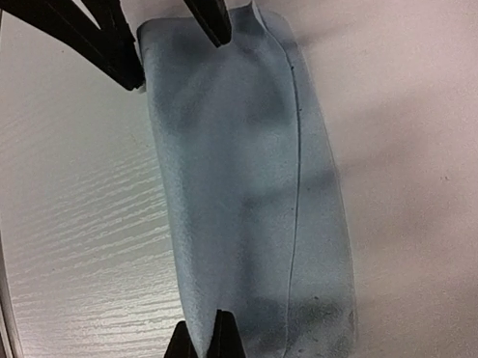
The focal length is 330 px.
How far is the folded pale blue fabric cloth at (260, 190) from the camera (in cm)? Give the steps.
Real span ≈ 6.0 cm
Edges: (167, 206), (338, 177)
Span in pixels = √((338 − 167)² + (206 − 177)²) = 173 px
Distance = focal length × real span ÷ span in pixels = 330 × 6.0 ÷ 173 = 11.4 cm
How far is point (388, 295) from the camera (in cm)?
9.2
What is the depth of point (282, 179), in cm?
11.1
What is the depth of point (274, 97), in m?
0.118
